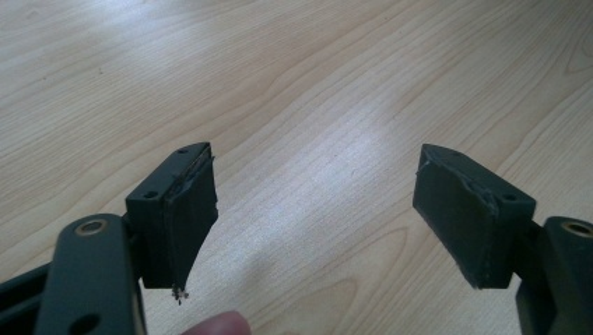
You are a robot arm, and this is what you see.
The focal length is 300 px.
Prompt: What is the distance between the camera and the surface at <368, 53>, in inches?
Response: 9 in

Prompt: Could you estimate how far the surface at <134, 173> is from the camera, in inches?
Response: 7 in

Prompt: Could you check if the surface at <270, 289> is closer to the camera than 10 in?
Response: yes

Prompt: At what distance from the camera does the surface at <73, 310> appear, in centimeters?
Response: 5 cm

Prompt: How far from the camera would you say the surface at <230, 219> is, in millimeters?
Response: 162 mm

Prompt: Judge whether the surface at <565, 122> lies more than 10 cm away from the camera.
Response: yes

